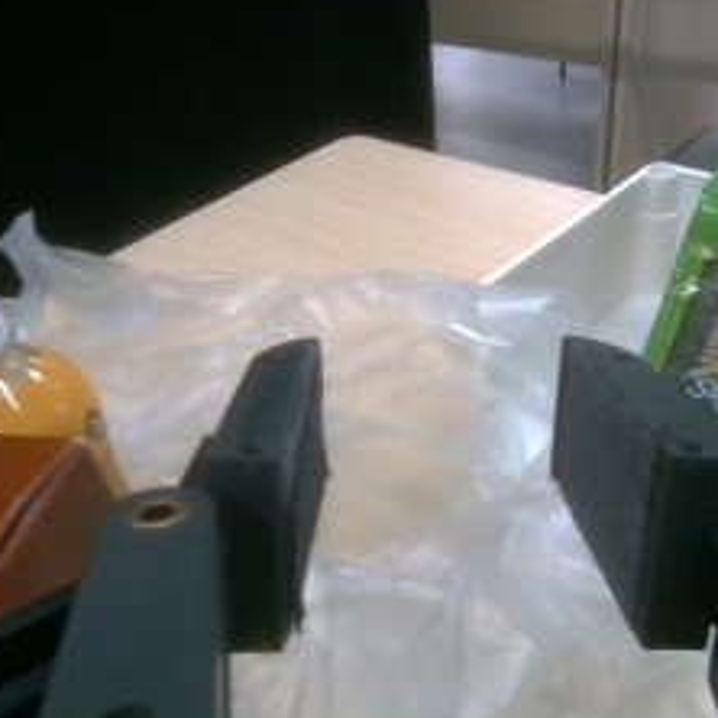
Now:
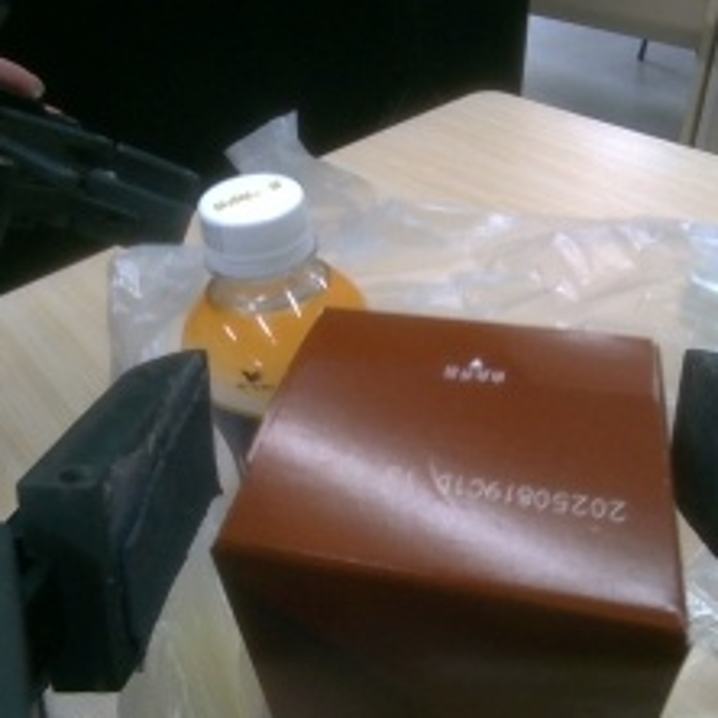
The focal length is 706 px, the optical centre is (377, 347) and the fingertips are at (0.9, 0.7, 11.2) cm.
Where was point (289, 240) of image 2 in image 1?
out of view
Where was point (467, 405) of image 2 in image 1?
out of view
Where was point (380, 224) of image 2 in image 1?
[144, 299]
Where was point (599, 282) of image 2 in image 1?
[346, 334]
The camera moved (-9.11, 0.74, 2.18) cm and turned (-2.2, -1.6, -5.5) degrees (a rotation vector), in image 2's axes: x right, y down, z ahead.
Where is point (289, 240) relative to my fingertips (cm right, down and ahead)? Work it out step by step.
Same point in image 1: out of view, so can't triangulate
Depth by eye ≈ 19.1 cm
Right of the camera = (x - centre x) * depth / focal length = (289 - 377) * 19.1 / 706 = -2.4 cm
Down from the camera = (y - centre y) * depth / focal length = (240 - 347) * 19.1 / 706 = -2.9 cm
From the fingertips = (right, down, depth) - fingertips = (-2.4, -2.9, 19.1) - (0.9, 0.7, 11.2) = (-3.3, -3.6, 7.9) cm
Between the fingers? no
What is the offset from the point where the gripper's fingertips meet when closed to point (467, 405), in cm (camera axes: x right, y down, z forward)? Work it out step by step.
Same point in image 1: out of view, so can't triangulate
Depth by eye ≈ 7.5 cm
Right of the camera = (x - centre x) * depth / focal length = (467 - 377) * 7.5 / 706 = 1.0 cm
Down from the camera = (y - centre y) * depth / focal length = (405 - 347) * 7.5 / 706 = 0.6 cm
From the fingertips = (right, down, depth) - fingertips = (1.0, 0.6, 7.5) - (0.9, 0.7, 11.2) = (0.1, -0.1, -3.7) cm
Between the fingers? maybe
